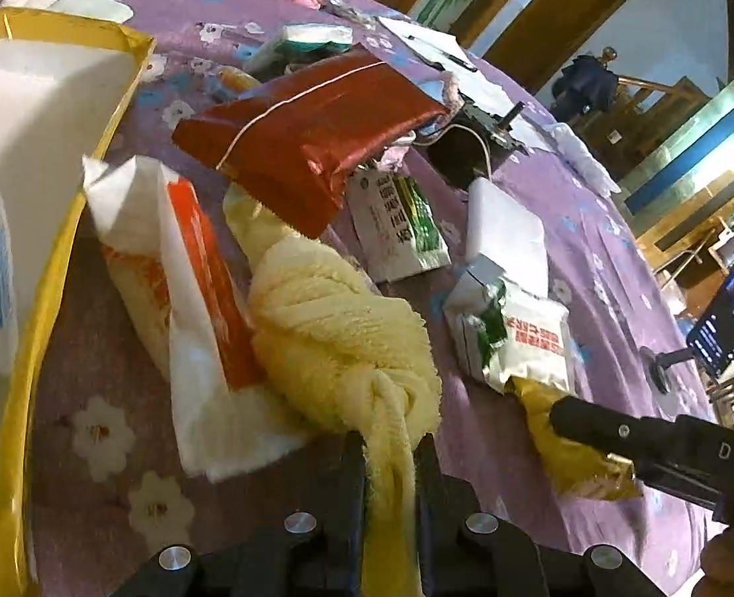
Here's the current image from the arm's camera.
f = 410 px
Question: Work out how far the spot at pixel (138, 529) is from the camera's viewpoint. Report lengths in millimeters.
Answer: Close to 95 mm.

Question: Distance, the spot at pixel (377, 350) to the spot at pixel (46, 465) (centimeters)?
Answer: ~11.4 cm

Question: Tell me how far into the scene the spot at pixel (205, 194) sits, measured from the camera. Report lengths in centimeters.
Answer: The spot at pixel (205, 194) sits about 18.8 cm away.

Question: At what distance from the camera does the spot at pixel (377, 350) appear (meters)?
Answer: 0.119 m or so.

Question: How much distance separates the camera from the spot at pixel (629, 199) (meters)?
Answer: It's 1.988 m away.

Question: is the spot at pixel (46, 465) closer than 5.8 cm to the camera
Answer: No

